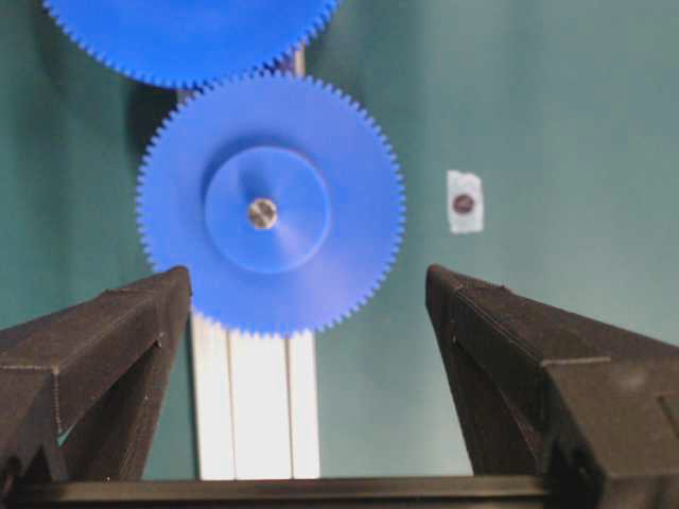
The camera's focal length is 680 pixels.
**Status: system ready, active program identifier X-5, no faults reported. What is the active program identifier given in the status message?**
The active program identifier is X-5.

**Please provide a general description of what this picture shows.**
The picture shows two toothed gears, one partly cut off at the top, mounted over a pale rail on a green surface, with two dark gripper fingers reaching in from the lower corners.

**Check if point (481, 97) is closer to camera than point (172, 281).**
No.

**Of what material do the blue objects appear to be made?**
They appear to be made of plastic.

